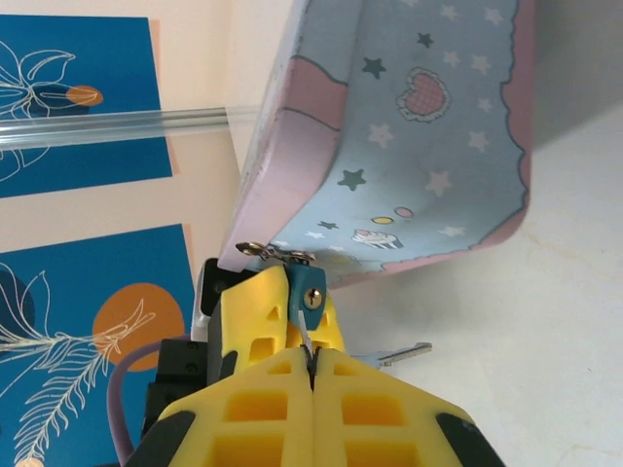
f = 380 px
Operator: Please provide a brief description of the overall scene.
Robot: Yellow gripper fingers are positioned at a small blue padlock fastened to the latch of a pastel box decorated with stars and a heart. The box rests on a pale surface, and blue pictures with white plant drawings and orange circles appear to the left.
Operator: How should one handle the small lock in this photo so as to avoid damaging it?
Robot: Turn its key gently and do not force it if it resists.
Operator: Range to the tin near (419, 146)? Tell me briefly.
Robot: 10.4 centimetres from the camera.
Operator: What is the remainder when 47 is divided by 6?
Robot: The remainder is 5.
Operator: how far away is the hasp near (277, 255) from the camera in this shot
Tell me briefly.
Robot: 17.3 centimetres, roughly.
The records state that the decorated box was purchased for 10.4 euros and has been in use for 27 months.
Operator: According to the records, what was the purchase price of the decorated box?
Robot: 10.4 euros
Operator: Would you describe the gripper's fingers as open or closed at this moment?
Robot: The fingers appear to be closed, with their tips drawn together.
